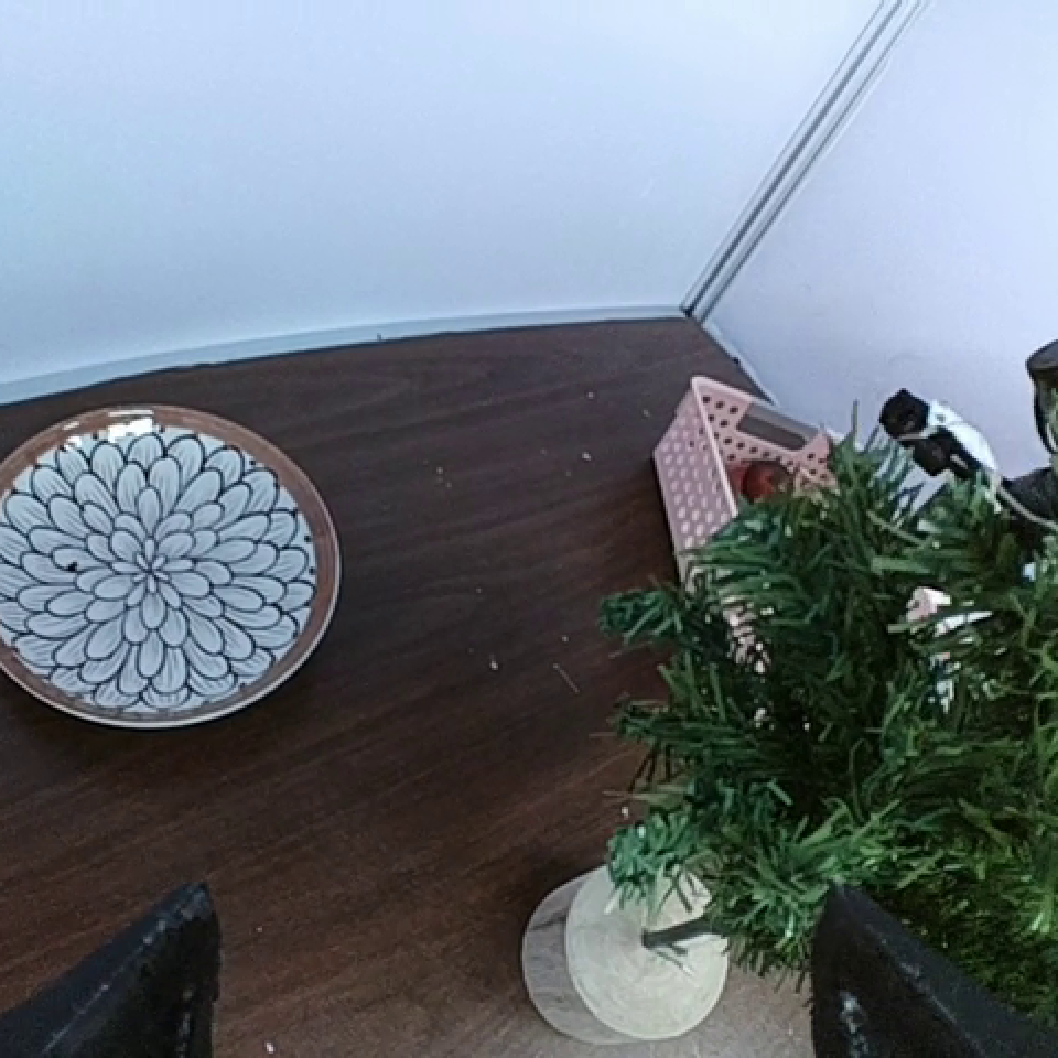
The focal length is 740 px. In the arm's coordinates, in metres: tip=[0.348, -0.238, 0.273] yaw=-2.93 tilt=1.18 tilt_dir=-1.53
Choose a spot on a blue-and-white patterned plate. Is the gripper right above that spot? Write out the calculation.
Blue-and-white patterned plate: at (150, 556)
Going straight down, the gripper lands at: (296, 1030)
Gap right in the image ~ -0.121 m
Gap up in the image ~ 0.226 m
Image right, in the arm's axes = (cos(yaw), sin(yaw)) = (cos(-2.93), sin(-2.93)) = (-0.978, -0.210)
Image up, in the arm's axes = (-sin(yaw), cos(yaw)) = (0.210, -0.978)
Move = gap right * image right + gap up * image up = -0.121 * (-0.978, -0.210) + 0.226 * (0.210, -0.978) = (0.166, -0.196) m
Target = tip + move = (0.348, -0.238) + (0.166, -0.196) = (0.514, -0.434) m
Length of the move = sqrt(0.166**2 + (-0.196)**2) = 0.257 m
Lined up (within 0.02 m)? 0.257 >= 0.02, so no
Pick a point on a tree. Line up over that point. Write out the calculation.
Tree: at (836, 739)
Going straight down, the gripper lands at: (296, 1030)
Gap right in the image ~ 0.102 m
Gap up in the image ~ 0.060 m
Image right, in the arm's axes = (cos(yaw), sin(yaw)) = (cos(-2.93), sin(-2.93)) = (-0.978, -0.210)
Image up, in the arm's axes = (-sin(yaw), cos(yaw)) = (0.210, -0.978)
Move = gap right * image right + gap up * image up = 0.102 * (-0.978, -0.210) + 0.060 * (0.210, -0.978) = (-0.087, -0.080) m
Target = tip + move = (0.348, -0.238) + (-0.087, -0.080) = (0.261, -0.318) m
Length of the move = sqrt((-0.087)**2 + (-0.080)**2) = 0.118 m
Lined up before moving (within 0.02 m)? 0.118 >= 0.02, so no
